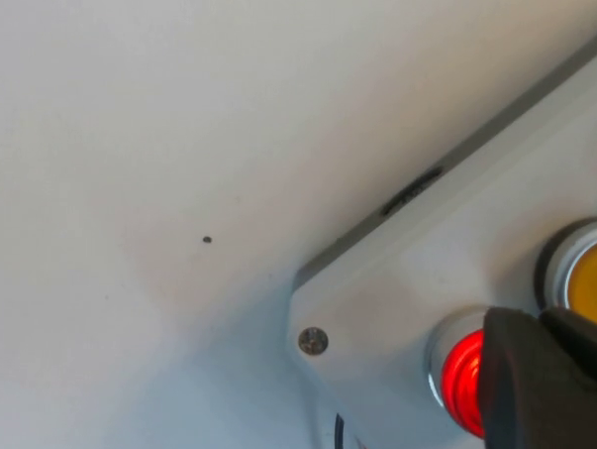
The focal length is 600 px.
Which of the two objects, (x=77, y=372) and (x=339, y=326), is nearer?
(x=339, y=326)

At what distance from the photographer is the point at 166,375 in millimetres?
214

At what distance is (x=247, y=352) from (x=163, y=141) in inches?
3.12

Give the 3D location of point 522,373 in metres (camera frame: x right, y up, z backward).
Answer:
(0.033, -0.022, -0.090)

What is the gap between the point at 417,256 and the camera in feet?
0.467

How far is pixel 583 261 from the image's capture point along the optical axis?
0.432ft

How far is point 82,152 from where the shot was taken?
20.7cm

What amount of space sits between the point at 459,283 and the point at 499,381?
0.135ft

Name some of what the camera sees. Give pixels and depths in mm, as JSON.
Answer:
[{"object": "glowing red button", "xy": [458, 381], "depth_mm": 128}, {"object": "yellow button", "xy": [594, 281], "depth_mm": 132}]

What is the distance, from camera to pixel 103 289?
212mm

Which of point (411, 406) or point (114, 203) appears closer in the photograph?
point (411, 406)

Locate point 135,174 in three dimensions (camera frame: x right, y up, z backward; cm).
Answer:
(-5.6, 1.7, -20.7)

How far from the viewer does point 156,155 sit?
0.677 feet

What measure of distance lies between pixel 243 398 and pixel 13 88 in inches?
5.24

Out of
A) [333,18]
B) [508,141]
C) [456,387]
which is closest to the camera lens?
[456,387]

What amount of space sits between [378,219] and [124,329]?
98 mm

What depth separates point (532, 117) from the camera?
155mm

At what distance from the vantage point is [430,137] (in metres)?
0.203
